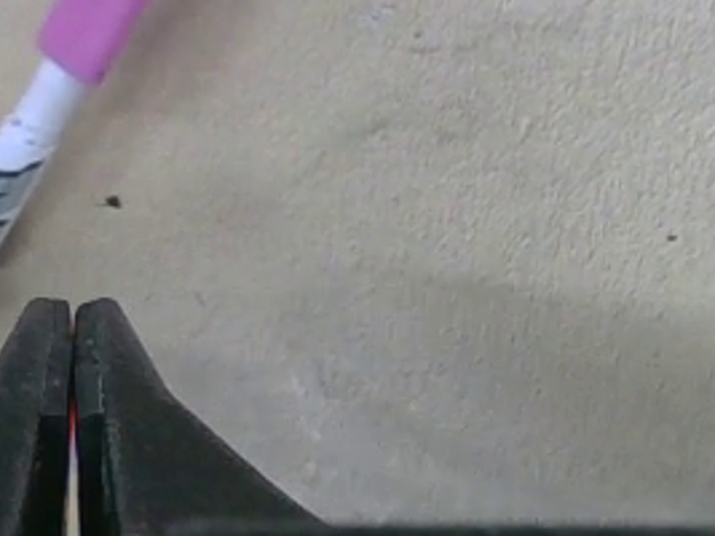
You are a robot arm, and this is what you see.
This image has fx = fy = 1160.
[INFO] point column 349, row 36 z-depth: 17.8 cm.
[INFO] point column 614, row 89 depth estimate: 16.8 cm.
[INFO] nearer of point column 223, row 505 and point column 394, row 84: Point column 223, row 505.
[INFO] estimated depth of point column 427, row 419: 18.4 cm.
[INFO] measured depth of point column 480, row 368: 18.0 cm.
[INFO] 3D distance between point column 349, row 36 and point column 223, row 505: 10.8 cm.
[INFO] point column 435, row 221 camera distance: 17.8 cm.
